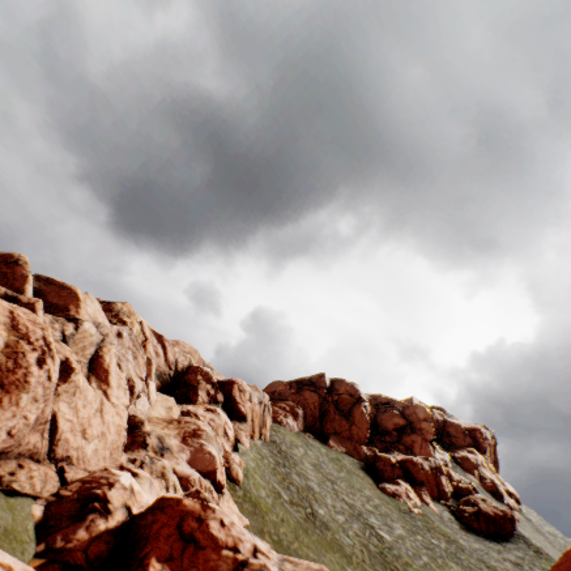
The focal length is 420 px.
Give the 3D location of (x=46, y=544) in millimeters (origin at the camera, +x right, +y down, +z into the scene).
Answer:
(-7447, 8105, 11409)

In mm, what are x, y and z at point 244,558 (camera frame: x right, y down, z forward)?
(-1281, 8721, 12138)

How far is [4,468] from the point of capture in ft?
40.5

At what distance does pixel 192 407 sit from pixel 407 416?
49.4m

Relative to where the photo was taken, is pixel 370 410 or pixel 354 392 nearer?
pixel 354 392

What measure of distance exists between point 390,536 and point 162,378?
2713 cm

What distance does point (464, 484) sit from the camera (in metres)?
65.2

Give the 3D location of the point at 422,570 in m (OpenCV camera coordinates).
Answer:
(11.96, 25.19, 34.89)

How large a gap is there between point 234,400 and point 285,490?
1050 cm

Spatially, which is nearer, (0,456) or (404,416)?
(0,456)

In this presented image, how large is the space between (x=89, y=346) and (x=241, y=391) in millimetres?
25242

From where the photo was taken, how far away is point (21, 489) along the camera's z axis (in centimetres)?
1213

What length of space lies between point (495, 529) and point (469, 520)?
9.65 feet

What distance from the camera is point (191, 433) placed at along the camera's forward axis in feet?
92.3

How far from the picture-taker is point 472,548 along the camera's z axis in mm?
45051

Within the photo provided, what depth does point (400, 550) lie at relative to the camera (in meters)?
36.9

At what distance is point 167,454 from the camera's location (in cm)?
2504

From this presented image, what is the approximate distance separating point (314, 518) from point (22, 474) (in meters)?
28.3

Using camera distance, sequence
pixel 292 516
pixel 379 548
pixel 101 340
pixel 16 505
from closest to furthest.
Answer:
pixel 16 505 < pixel 101 340 < pixel 292 516 < pixel 379 548

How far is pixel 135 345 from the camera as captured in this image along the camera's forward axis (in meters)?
28.2

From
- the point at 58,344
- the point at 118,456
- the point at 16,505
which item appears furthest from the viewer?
the point at 118,456

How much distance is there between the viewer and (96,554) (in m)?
11.5
